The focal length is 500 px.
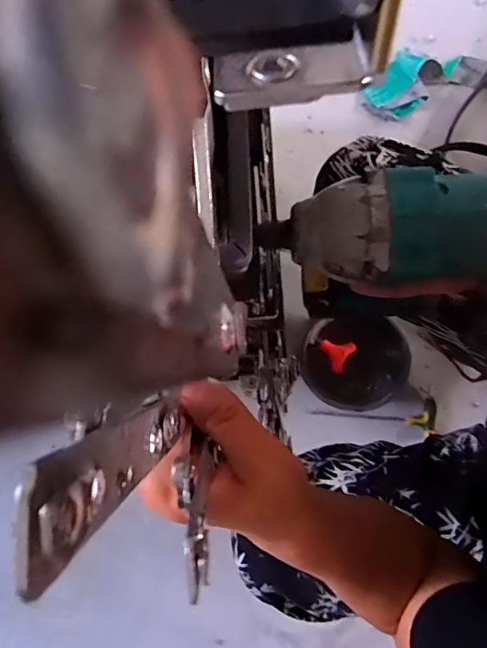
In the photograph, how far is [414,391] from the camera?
0.866 m

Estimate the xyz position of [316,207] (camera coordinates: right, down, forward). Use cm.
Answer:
(3.8, -6.1, 26.1)

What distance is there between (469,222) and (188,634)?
76.6cm

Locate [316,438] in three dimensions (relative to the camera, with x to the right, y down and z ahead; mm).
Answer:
(124, 194, 849)

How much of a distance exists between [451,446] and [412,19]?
0.878m

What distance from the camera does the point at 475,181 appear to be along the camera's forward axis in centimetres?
26.0

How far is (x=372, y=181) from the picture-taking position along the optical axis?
25.5 centimetres

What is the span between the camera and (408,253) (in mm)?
249

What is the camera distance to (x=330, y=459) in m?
0.613

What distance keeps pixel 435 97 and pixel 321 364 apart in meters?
0.592

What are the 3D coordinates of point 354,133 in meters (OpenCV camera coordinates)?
(0.217, -0.374, 0.979)

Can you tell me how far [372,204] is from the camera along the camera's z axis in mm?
252

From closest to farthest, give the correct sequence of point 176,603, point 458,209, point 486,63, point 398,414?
point 458,209, point 176,603, point 398,414, point 486,63

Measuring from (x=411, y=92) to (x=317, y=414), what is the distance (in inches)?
25.46

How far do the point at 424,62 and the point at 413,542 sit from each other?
910 mm

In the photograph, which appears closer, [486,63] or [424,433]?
[424,433]

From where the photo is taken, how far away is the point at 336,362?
0.842 meters

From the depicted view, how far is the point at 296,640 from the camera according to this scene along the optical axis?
789mm

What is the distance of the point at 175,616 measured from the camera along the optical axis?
0.770 meters

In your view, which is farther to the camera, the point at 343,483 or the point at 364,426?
the point at 364,426

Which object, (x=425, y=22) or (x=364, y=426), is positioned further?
(x=425, y=22)

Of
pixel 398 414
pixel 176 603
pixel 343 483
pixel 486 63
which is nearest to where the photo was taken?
pixel 343 483

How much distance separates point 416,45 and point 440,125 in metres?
0.194
